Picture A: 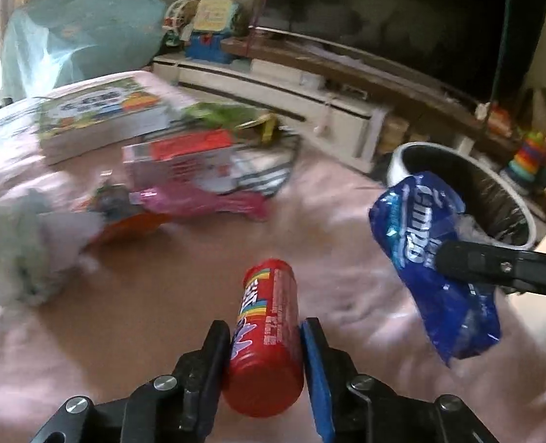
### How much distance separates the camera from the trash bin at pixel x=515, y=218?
12.0 in

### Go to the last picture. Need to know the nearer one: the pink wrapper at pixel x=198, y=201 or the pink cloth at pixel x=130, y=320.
The pink cloth

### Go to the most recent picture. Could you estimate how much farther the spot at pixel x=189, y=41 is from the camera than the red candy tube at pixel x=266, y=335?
48.6 in

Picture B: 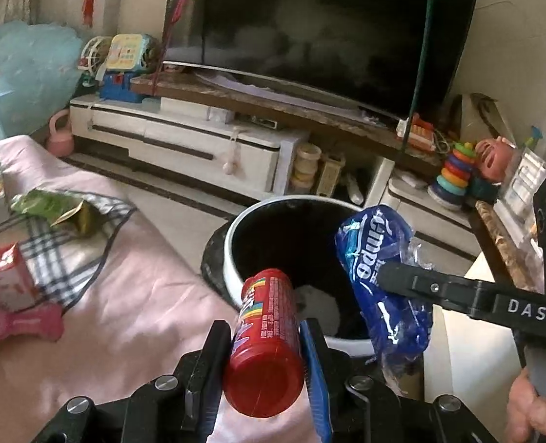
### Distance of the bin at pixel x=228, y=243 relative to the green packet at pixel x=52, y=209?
7.6 in

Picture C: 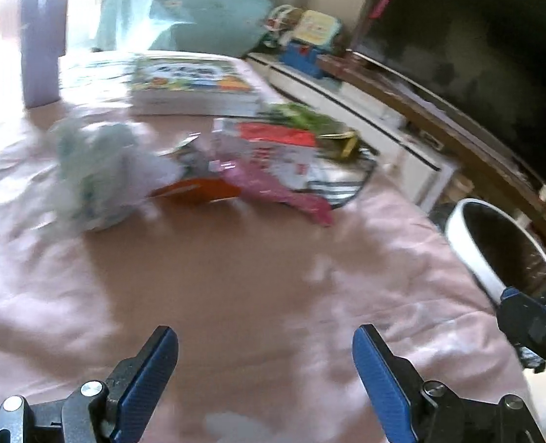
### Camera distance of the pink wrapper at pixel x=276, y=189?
9.1 in

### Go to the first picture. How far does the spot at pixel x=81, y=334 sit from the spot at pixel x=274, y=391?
5.0 in

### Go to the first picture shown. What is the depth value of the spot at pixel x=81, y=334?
5.6 in

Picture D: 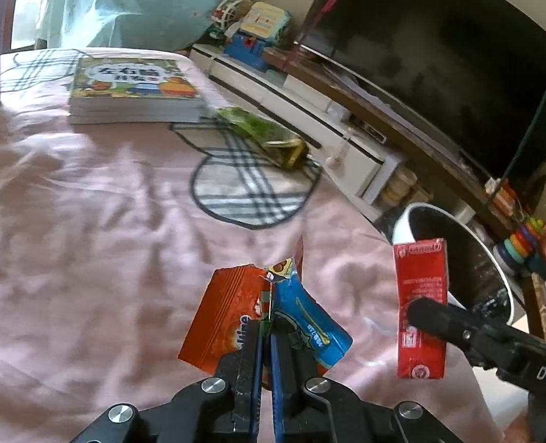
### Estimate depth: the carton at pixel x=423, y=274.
6.0 in

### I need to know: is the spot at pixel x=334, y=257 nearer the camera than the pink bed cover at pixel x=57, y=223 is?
No

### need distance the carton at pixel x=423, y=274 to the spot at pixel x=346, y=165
41.9 in

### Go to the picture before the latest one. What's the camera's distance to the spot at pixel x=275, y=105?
13.6 in

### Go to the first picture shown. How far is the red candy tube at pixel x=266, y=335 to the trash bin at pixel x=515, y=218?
15.3 in

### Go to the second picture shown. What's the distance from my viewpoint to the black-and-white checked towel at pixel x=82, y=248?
9.8 in

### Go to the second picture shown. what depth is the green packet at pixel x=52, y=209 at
10.0 in

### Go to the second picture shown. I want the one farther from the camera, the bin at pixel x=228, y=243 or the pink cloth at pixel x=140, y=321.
The bin

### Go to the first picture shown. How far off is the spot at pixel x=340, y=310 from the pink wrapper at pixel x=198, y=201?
4.9 in

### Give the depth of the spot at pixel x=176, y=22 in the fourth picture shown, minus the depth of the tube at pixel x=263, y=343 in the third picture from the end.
46.2 in

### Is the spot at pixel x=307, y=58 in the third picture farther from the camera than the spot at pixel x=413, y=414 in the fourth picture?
Yes

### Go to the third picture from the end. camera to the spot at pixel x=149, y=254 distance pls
10.1 in

